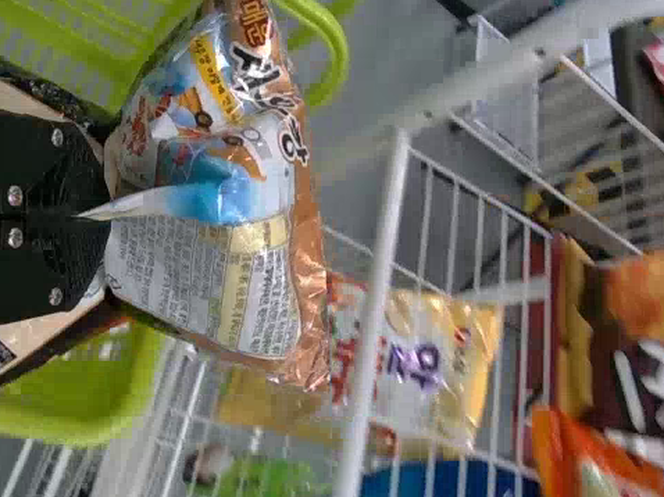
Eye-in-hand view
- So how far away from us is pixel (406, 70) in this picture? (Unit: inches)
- roughly 69.1 in
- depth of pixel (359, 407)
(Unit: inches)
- roughly 10.7 in
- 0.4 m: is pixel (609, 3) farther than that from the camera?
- no
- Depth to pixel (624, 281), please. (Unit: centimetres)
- roughly 35.4 cm
